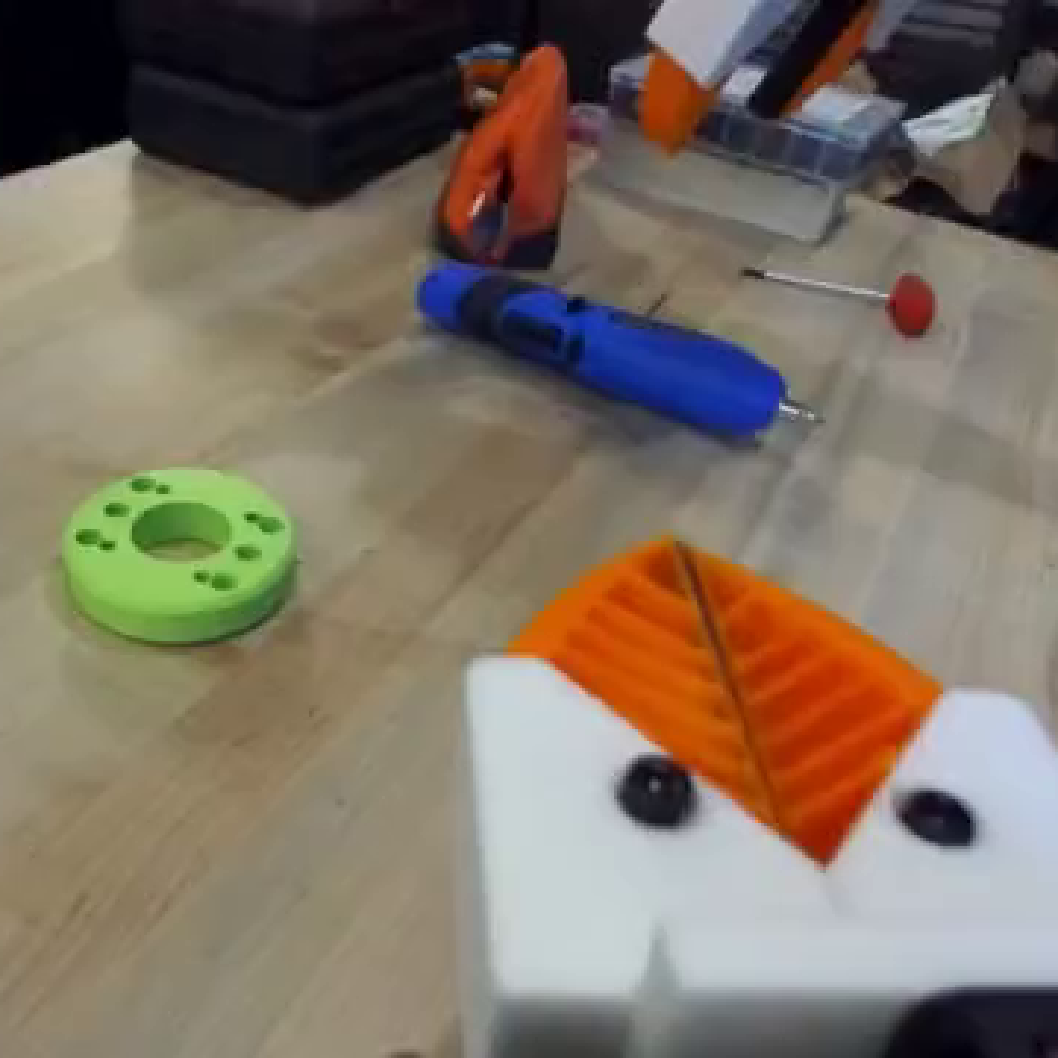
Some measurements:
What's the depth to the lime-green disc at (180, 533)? Estimated at 437 mm.
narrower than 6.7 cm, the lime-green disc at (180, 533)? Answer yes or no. No
